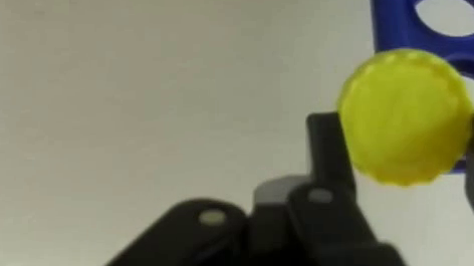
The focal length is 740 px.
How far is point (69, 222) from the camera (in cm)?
40.2
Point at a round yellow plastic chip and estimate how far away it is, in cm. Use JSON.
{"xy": [405, 106], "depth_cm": 17.2}
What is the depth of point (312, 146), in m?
0.150
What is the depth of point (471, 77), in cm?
23.3
